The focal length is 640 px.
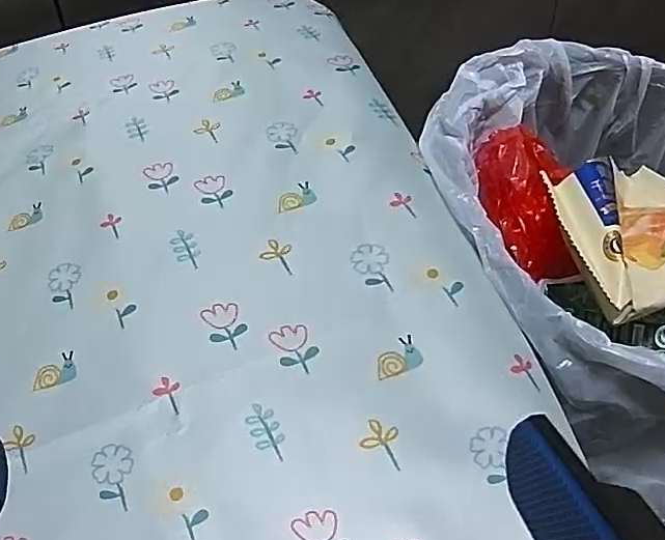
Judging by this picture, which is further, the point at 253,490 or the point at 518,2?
the point at 518,2

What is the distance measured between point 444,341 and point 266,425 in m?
0.076

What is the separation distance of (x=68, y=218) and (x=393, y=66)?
428 millimetres

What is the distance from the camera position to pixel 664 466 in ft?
0.880

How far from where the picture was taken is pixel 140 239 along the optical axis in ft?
0.936

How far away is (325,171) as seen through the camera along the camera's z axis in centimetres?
31.0

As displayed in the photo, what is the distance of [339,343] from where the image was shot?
249 mm

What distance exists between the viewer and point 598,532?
8.2cm

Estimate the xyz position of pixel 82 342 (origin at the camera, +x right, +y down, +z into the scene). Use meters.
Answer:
(-0.103, 0.031, 0.250)

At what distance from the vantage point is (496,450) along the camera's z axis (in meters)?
0.219

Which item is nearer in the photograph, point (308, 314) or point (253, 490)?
point (253, 490)

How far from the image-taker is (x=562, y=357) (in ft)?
0.818

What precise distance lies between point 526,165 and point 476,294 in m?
0.094

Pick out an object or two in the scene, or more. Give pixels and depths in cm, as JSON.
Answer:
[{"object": "yellow snack wrapper", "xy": [644, 240], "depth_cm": 30.3}, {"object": "red plastic bag", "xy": [515, 199], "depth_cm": 31.2}, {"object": "floral tablecloth", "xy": [84, 292], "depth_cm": 26.6}]

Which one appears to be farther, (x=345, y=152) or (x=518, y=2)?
(x=518, y=2)

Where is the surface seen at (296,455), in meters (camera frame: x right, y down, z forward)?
(-0.012, 0.066, 0.219)

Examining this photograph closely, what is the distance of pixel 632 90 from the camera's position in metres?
0.381

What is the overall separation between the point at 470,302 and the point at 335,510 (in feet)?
0.332
